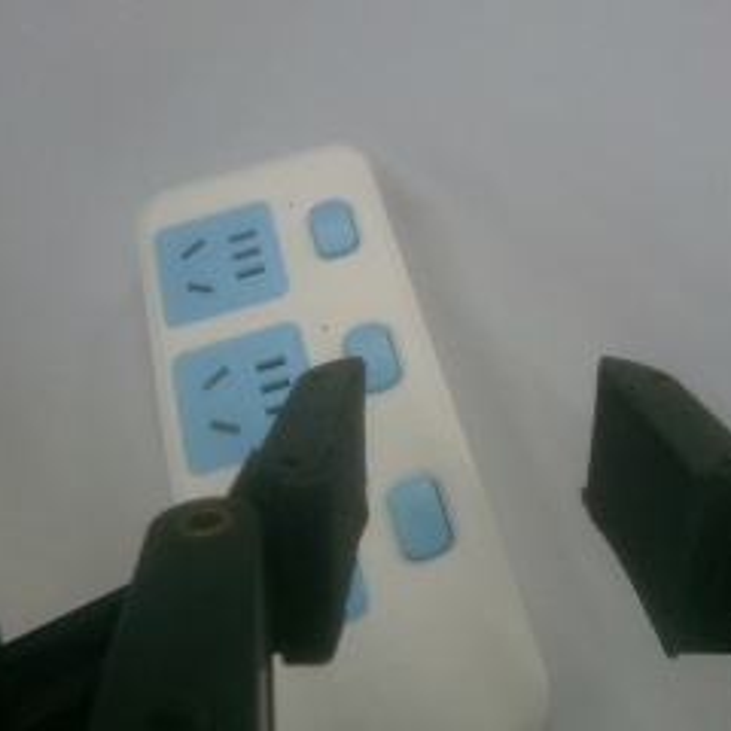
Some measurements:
Operator: Which way should I push the blue switch button near (415, 510) to get it farther from the power strip: right or left, from the camera's view?
Robot: right
Operator: If the blue switch button near (415, 510) were pushed directly away from the power strip, would it move to the right or left in the image?
Robot: right
